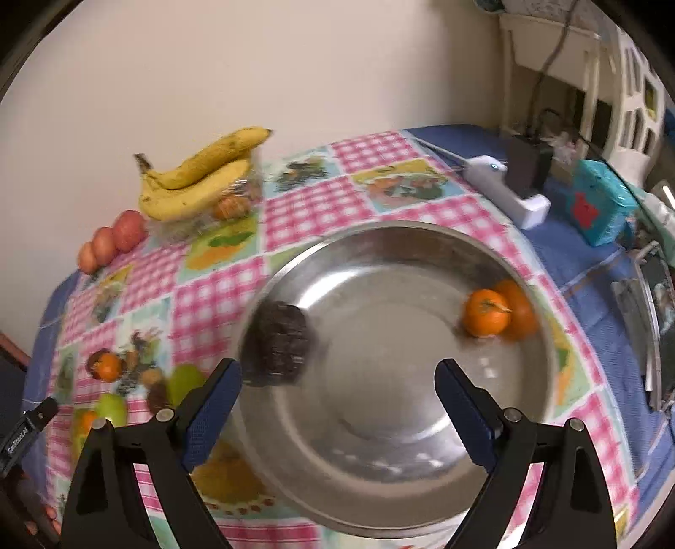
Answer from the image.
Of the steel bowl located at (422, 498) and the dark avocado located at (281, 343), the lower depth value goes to the steel bowl.
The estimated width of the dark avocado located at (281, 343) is 4 cm.
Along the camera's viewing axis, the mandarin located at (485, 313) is 16 cm out.
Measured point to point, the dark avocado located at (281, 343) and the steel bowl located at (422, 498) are 14 cm apart.
